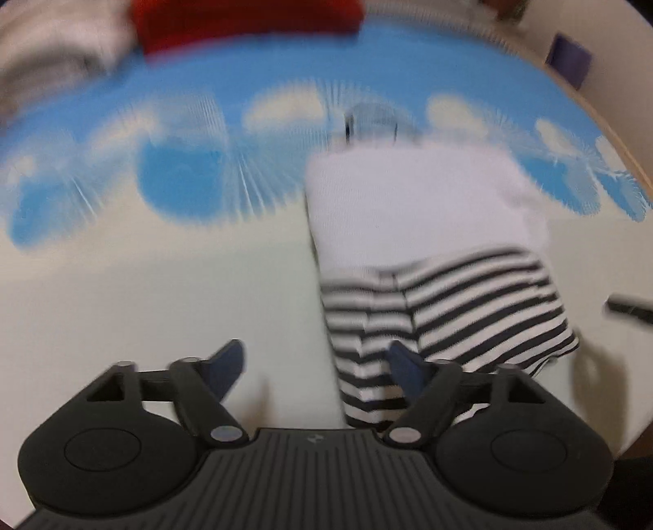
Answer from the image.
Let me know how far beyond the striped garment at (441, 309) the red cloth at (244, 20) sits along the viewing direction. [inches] 13.0
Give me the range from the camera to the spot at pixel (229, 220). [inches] 12.0
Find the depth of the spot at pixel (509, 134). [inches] 17.9
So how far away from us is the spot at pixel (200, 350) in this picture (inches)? 9.3
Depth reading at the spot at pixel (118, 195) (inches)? 12.3
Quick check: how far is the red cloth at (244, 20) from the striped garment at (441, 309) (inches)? 29.6
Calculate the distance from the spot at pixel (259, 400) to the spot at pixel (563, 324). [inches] 10.3
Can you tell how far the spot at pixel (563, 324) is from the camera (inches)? 7.5
